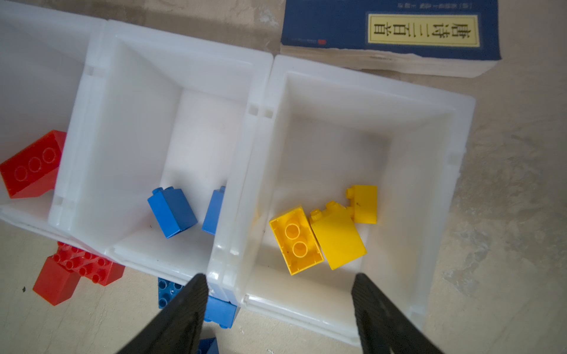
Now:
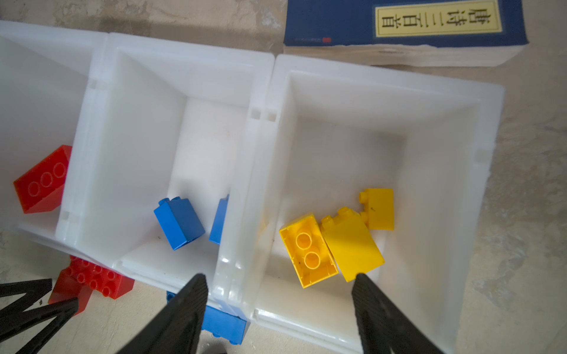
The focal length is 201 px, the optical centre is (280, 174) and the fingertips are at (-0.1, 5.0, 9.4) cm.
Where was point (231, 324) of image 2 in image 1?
[222, 309]
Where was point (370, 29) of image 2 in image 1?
[362, 34]
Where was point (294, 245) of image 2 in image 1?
[283, 235]
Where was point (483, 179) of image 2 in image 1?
[453, 179]
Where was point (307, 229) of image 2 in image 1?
[295, 221]
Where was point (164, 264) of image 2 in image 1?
[157, 252]
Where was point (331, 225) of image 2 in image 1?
[319, 217]
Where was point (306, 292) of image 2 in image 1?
[294, 279]
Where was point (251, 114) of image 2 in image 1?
[248, 110]
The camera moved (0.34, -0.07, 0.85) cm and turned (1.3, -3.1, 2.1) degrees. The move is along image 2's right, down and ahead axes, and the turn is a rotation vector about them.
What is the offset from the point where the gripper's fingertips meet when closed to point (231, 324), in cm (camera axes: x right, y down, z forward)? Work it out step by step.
Match in image 1: (222, 309)
Lens distortion: small
With the camera's turn undone = (222, 309) rotated by (-1.3, 3.1, -2.1) degrees = (238, 316)
Shift in y = 316 - 324 = -8 px, too small to triangulate
Depth by eye ~ 16.7 cm
Right of the camera ~ -4.1 cm
Down from the camera ~ 11.8 cm
Offset = (right, down, depth) - fingertips = (-4.1, 11.8, 16.7) - (-0.1, 5.0, 9.4) = (-4.0, 6.8, 7.3) cm
Between the fingers? no
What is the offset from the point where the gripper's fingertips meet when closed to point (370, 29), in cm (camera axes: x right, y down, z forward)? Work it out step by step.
Match in image 1: (362, 34)
Lens distortion: small
With the camera's turn undone = (362, 34) rotated by (-1.3, 3.1, -2.1) degrees = (368, 34)
Shift in y = 34 - 29 = 5 px, too small to triangulate
Depth by eye ~ 17.1 cm
Right of the camera ~ 7.7 cm
Down from the camera ~ -11.6 cm
Offset = (right, down, depth) - fingertips = (7.7, -11.6, 17.1) - (-0.1, 5.0, 9.4) = (7.8, -16.6, 7.7) cm
Between the fingers? no
